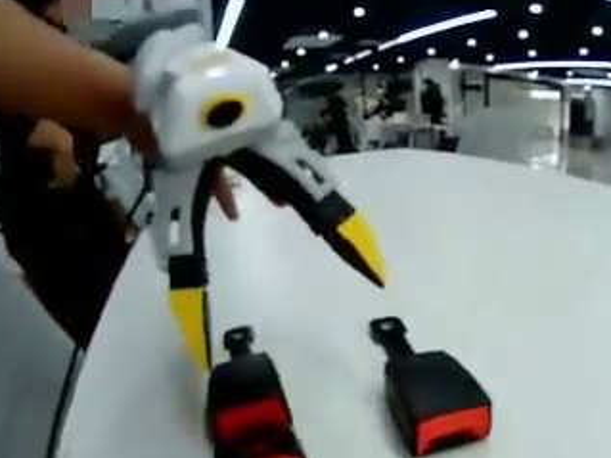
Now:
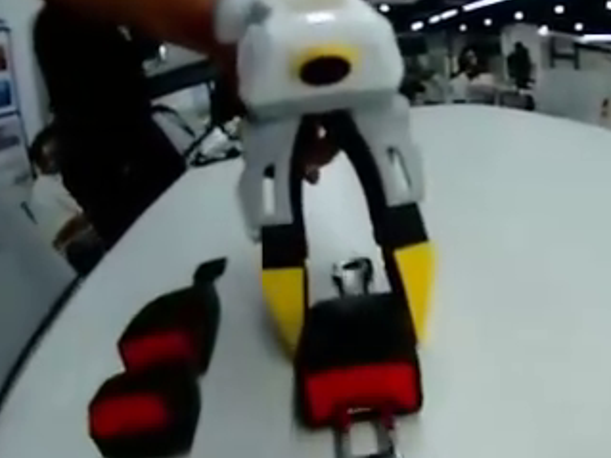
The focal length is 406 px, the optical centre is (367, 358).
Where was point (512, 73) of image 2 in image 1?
[425, 109]
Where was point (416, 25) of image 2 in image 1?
[330, 67]
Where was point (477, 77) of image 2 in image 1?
[391, 116]
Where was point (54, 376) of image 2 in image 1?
[102, 448]
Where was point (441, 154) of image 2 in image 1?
[393, 208]
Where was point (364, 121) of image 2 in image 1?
moved
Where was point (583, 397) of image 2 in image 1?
[579, 408]
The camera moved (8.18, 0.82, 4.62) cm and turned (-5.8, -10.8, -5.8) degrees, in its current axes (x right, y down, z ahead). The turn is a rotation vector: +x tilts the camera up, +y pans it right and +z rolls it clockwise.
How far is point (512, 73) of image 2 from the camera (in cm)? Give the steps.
Same point in image 1: (425, 109)
Lens distortion: too large to triangulate
Depth by eye: about 410.3 cm
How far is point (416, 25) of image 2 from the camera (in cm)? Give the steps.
Same point in image 1: (330, 67)
Lens distortion: too large to triangulate
Depth by eye: about 415.9 cm
